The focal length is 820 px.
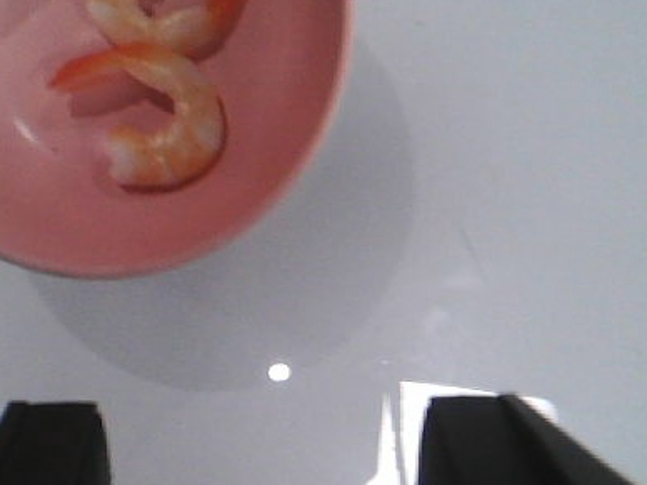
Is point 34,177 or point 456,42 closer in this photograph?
point 34,177

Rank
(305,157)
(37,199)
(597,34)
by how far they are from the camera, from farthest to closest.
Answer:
(597,34) > (37,199) > (305,157)

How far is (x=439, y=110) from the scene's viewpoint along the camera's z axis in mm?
270

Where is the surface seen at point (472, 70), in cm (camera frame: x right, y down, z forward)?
(4.7, -5.5, 26.9)

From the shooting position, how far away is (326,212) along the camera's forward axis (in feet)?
0.89

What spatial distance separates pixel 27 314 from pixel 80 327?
0.02 metres

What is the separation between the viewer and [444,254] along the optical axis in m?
0.27

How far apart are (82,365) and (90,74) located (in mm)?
98

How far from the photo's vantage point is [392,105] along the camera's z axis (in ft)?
0.89

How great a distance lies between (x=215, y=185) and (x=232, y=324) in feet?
0.18

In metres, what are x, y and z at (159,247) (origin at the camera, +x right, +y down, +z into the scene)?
(-0.044, 0.001, 0.216)

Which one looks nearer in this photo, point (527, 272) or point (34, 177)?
point (34, 177)

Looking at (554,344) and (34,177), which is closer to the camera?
(34,177)

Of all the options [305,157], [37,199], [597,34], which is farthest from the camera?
[597,34]

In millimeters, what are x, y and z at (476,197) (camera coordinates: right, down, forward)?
(49, -15, 271)

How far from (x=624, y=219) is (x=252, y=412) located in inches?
5.29

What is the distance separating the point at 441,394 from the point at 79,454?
18.4 centimetres

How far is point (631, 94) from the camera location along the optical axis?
10.59 inches

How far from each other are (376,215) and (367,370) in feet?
0.17

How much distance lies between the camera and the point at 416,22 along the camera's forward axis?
0.27 metres

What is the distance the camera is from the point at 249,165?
23.5 centimetres

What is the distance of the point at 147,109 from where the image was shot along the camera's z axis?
0.26m

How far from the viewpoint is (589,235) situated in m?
0.27
